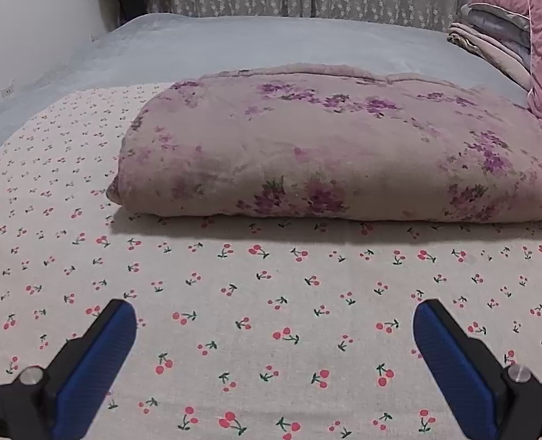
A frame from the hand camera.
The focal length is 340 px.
Prompt: Is the spot at pixel (110, 26) less than 900 mm out from the lens? Reply YES or NO.
Response: NO.

Prompt: Give the depth of the spot at pixel (14, 127) relative to the camera.
Response: 540 mm.

Prompt: Depth of the spot at pixel (487, 193) from the viewer?
Response: 283 mm.

Prompt: Out of the spot at pixel (43, 66) and the spot at pixel (130, 373), which is closer in?
Response: The spot at pixel (130, 373).

Prompt: The spot at pixel (130, 60) closer than 500 mm to the lens? Reply YES or NO.
Response: NO.

Prompt: Not the pixel distance, the real one: how far is the spot at pixel (110, 26) from the spot at pixel (14, 127)?
Response: 1914 mm.

